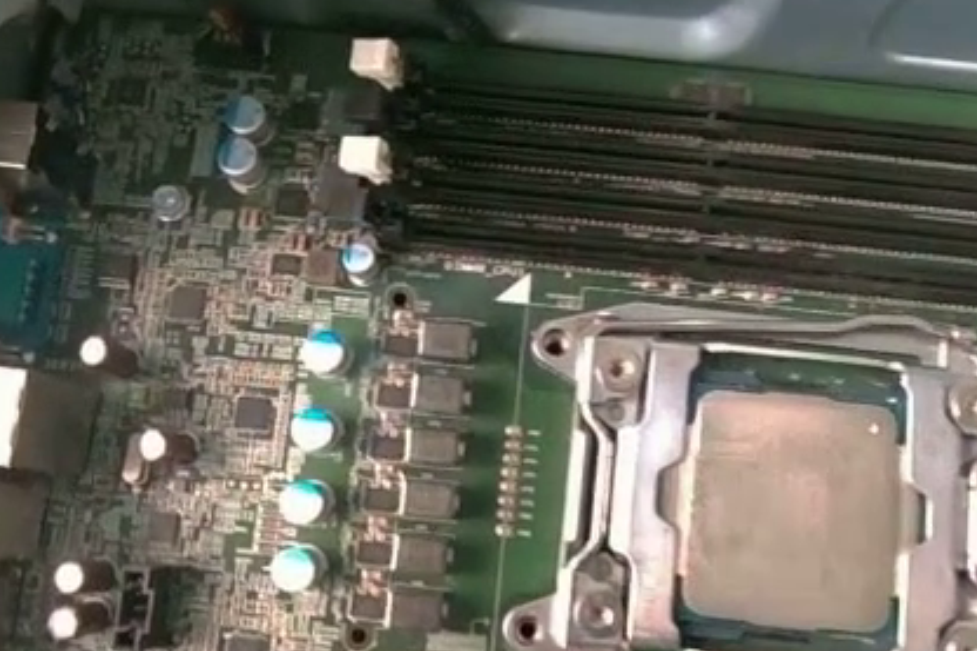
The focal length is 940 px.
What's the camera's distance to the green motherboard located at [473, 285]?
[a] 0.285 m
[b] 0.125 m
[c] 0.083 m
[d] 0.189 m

d

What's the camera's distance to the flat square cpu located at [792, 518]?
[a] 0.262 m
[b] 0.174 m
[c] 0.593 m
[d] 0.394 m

b

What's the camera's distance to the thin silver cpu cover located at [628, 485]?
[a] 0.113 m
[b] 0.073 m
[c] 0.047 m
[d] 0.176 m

d

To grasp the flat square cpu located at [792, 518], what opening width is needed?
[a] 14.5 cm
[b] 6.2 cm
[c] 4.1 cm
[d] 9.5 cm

c

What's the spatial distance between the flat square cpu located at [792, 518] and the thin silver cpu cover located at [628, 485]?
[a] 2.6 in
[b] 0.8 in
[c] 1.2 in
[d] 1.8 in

c

